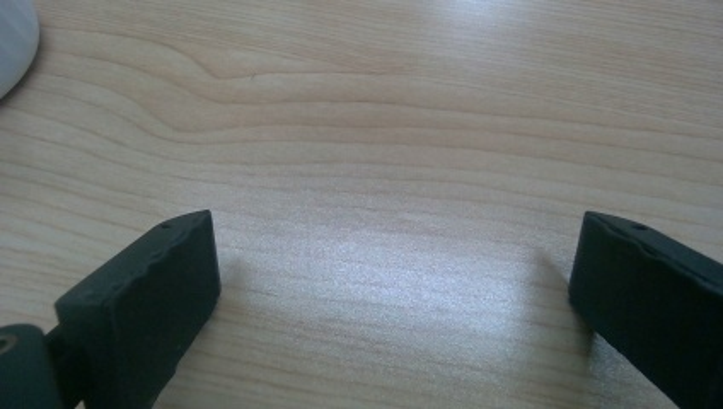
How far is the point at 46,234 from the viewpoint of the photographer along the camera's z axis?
10.5 cm

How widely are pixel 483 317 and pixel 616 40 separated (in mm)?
123

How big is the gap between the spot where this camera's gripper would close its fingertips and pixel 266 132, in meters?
0.052

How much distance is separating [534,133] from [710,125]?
0.195 feet

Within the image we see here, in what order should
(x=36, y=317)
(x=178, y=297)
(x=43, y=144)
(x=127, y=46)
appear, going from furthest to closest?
(x=127, y=46)
(x=43, y=144)
(x=36, y=317)
(x=178, y=297)

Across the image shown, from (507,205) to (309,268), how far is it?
6.0cm

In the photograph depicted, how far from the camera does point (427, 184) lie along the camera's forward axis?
11.2 centimetres

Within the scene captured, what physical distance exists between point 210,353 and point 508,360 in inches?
2.90

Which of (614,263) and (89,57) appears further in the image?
(89,57)

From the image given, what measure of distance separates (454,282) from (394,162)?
4.0 cm

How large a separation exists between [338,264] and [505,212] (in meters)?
0.051

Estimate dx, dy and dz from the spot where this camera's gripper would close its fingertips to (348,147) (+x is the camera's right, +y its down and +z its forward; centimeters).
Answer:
(-1.3, -2.7, 0.6)

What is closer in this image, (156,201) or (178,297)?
(178,297)

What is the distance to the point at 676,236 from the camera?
10.5cm

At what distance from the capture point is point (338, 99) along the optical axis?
12.7 centimetres

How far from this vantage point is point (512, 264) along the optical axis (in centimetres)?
10.1

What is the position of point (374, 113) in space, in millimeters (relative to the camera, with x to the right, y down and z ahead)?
(5, -31, 125)

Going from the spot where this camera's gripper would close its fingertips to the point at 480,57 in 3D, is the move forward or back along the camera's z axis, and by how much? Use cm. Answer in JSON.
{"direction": "forward", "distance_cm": 2.4}

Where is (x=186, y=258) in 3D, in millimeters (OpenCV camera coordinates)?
(-34, 11, 73)

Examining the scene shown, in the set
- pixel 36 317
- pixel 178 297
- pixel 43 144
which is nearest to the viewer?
pixel 178 297

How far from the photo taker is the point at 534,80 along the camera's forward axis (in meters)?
0.131

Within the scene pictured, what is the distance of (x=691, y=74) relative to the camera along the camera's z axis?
0.133 m

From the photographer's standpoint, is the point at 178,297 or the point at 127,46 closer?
the point at 178,297

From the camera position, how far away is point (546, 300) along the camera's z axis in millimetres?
97

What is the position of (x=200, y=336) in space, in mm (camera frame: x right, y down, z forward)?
(-40, 33, 93)

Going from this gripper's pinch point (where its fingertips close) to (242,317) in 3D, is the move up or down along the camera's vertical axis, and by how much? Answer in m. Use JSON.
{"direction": "down", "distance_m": 0.021}

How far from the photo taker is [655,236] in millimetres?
71
